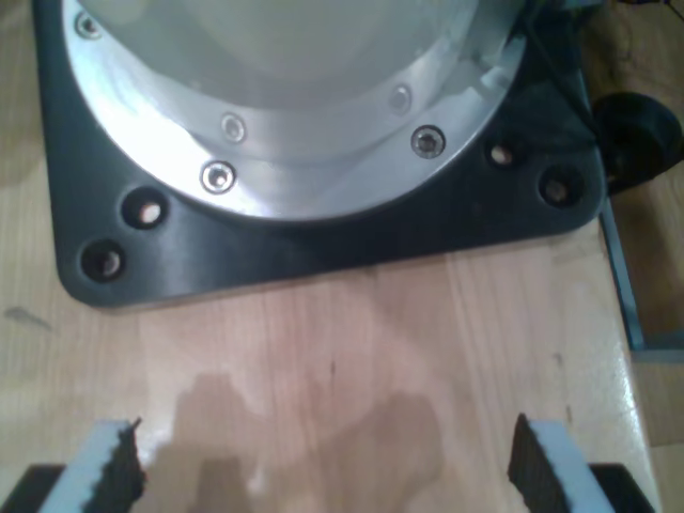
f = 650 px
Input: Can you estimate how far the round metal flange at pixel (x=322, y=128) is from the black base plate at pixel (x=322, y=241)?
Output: 32 mm
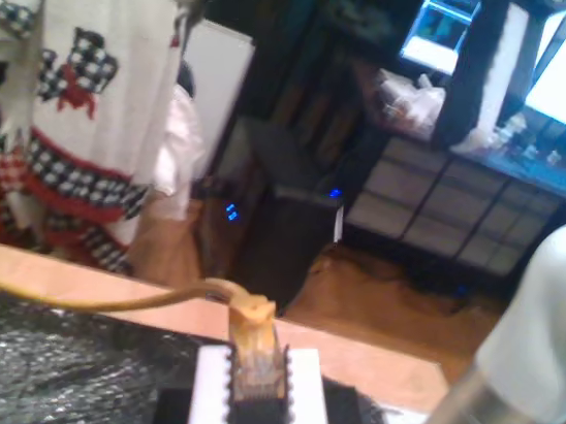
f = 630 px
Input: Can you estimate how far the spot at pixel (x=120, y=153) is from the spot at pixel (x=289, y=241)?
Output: 795 mm
